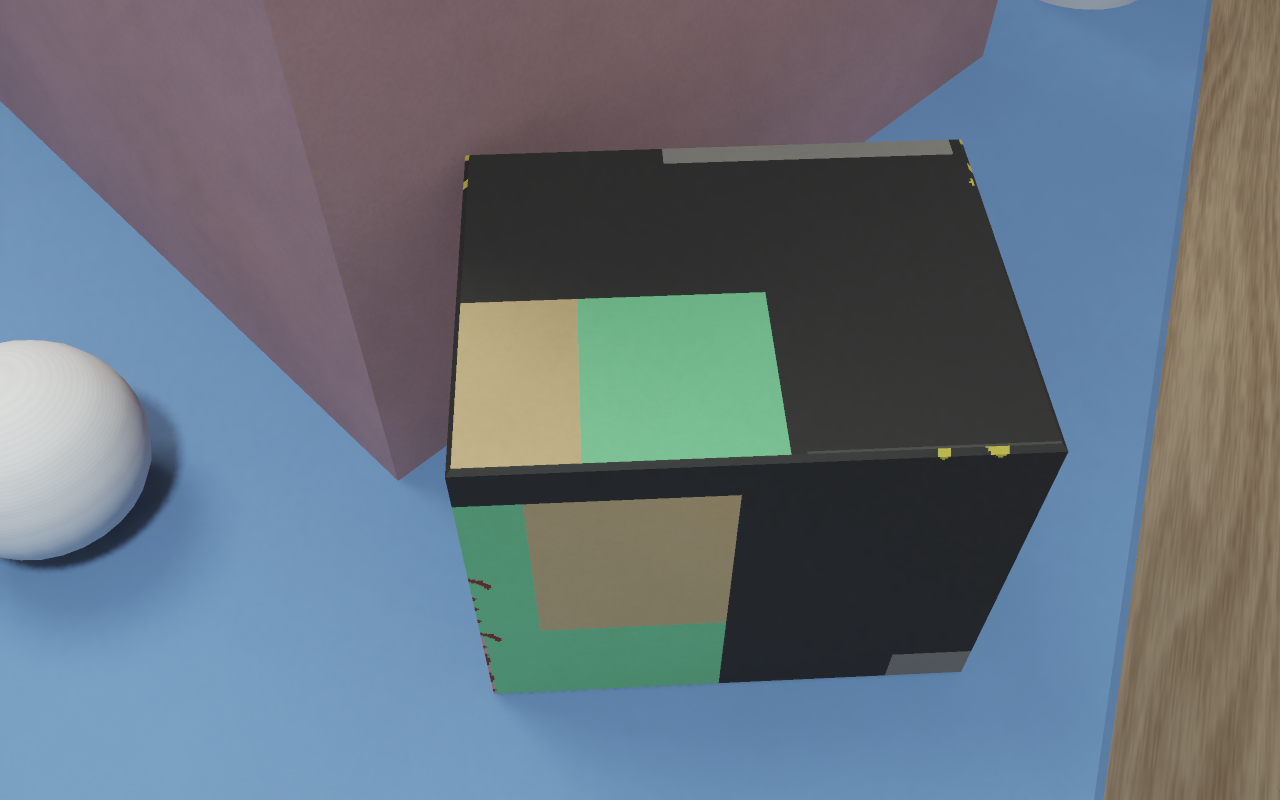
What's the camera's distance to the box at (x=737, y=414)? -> 15.8 cm
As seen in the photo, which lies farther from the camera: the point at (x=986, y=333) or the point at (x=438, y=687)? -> the point at (x=438, y=687)
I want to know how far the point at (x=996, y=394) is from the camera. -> 16.1 cm
